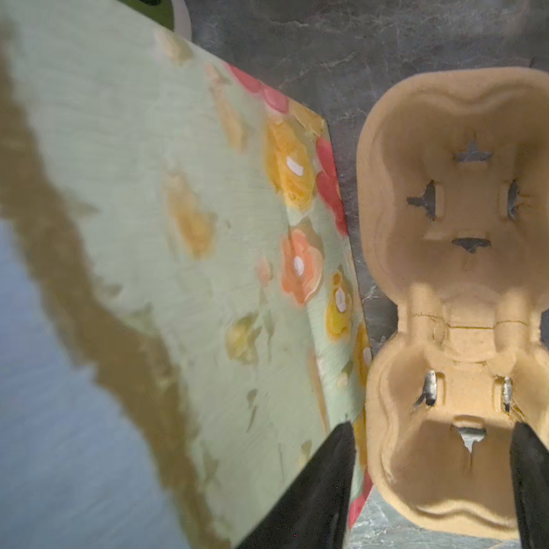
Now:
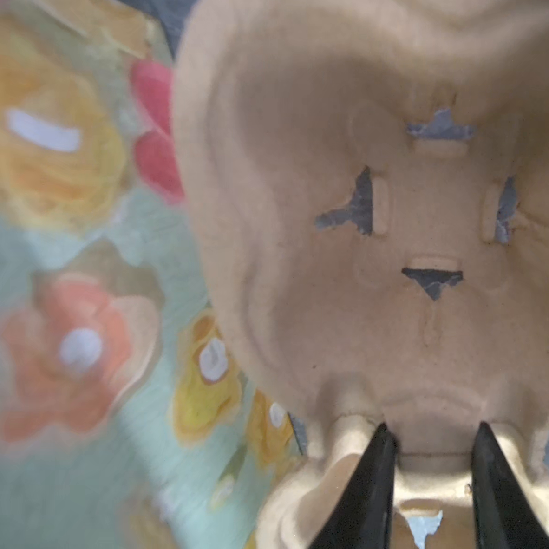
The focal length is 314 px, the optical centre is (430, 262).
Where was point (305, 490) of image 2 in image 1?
[396, 351]
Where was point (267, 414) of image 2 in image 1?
[362, 352]
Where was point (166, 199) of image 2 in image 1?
[325, 205]
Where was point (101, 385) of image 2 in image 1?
[302, 286]
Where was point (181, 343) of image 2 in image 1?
[329, 281]
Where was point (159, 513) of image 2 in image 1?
[317, 370]
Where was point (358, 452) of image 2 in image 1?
[430, 331]
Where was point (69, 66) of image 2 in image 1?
[300, 140]
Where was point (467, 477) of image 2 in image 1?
[494, 349]
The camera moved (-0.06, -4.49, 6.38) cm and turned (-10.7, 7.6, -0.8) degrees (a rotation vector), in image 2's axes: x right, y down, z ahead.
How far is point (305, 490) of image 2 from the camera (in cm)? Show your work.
Match in image 1: (396, 351)
Lens distortion: small, but non-square pixels can throw off triangulation
Estimated depth ≈ 8.3 cm
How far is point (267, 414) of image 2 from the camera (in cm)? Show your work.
Match in image 1: (362, 352)
Lens distortion: small, but non-square pixels can throw off triangulation
Estimated depth ≈ 12.9 cm
